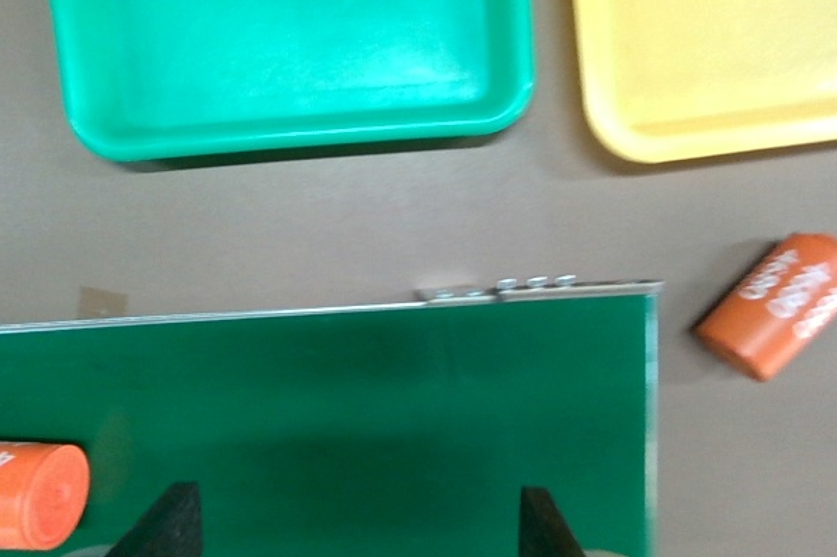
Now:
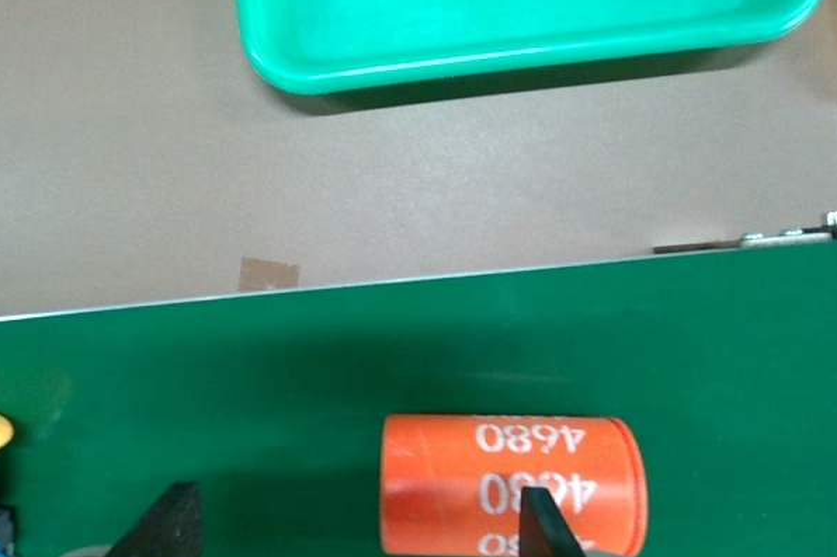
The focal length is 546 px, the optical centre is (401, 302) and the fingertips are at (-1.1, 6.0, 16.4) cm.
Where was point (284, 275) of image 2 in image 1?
[115, 302]
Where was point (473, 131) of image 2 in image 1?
[270, 190]
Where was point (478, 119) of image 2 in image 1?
[274, 181]
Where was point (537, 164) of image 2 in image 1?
[322, 218]
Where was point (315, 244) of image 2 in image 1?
[141, 277]
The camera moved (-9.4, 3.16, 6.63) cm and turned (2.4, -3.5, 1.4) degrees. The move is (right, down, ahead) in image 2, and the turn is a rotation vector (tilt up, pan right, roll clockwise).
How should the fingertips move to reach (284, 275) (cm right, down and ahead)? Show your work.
Same point in image 1: (115, 302)
Lens distortion: small
Without the rotation = (115, 302) rotated by (-2.4, 3.5, -1.4) degrees = (156, 331)
Disparity in x = 156 − 284 = -128 px
Pixels from centre = 156 − 401 = -245 px
Depth = (focal length × move right − pixels from centre × move ahead) ÷ disparity = (546 × (-9.4) − (-245) × 6.63) ÷ (-128) = (-5132.4 − (-1624.35)) ÷ (-128) = -3508.05 ÷ (-128) = 27.4 cm
Right of the camera = (x − centre x) × depth ÷ focal length = (284 − 401) × 27.4 ÷ 546 = -5.9 cm
Down from the camera = (y − centre y) × depth ÷ focal length = (275 − 302) × 27.4 ÷ 546 = -1.4 cm
From the fingertips = (right, down, depth) − fingertips = (-5.9, -1.4, 27.4) − (-1.1, 6.0, 16.4) = (-4.8, -7.4, 11.0) cm
Between the fingers? no
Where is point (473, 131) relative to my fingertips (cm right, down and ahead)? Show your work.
Same point in image 1: (270, 190)
Lens distortion: small
Without the rotation = (270, 190) rotated by (-2.4, 3.5, -1.4) degrees = (303, 218)
Disparity in x = 303 − 473 = -170 px
Pixels from centre = 303 − 401 = -98 px
Depth = (focal length × move right − pixels from centre × move ahead) ÷ disparity = (546 × (-9.4) − (-98) × 6.63) ÷ (-170) = (-5132.4 − (-649.74)) ÷ (-170) = -4482.66 ÷ (-170) = 26.4 cm
Right of the camera = (x − centre x) × depth ÷ focal length = (473 − 401) × 26.4 ÷ 546 = 3.5 cm
Down from the camera = (y − centre y) × depth ÷ focal length = (131 − 302) × 26.4 ÷ 546 = -8.3 cm
From the fingertips = (right, down, depth) − fingertips = (3.5, -8.3, 26.4) − (-1.1, 6.0, 16.4) = (4.6, -14.3, 10.0) cm
Between the fingers? no
